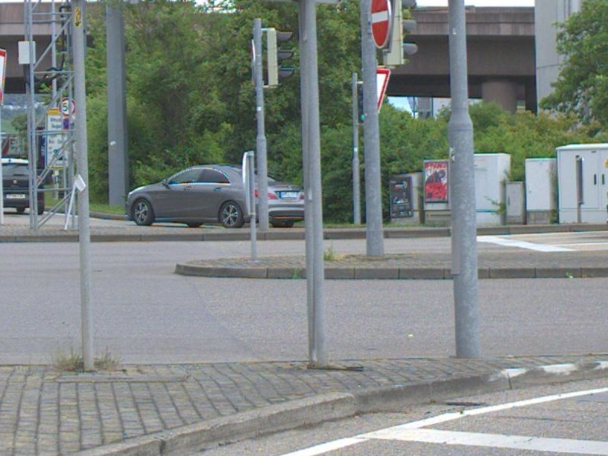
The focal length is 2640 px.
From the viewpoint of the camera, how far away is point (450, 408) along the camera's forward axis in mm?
14794

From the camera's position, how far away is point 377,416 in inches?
552

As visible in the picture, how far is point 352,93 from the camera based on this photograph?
208 feet

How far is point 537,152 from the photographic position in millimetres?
58175

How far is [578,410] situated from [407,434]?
1.58 metres

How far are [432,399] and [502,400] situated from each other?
76cm

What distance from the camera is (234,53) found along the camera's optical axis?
66.2 meters

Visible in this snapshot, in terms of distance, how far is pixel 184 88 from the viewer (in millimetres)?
71352

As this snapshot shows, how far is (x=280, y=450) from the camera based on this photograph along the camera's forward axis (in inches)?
507

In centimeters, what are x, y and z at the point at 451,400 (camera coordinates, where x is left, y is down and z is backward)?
(-82, 96, -1488)

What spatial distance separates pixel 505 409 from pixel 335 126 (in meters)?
48.6

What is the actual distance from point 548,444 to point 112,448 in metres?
2.39

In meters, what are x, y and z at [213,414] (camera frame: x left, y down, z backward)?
(0.46, 0.95, -13.55)

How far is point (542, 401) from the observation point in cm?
1542

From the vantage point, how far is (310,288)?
90.7 feet

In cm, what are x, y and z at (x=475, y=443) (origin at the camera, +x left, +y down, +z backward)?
(-85, 106, -1318)
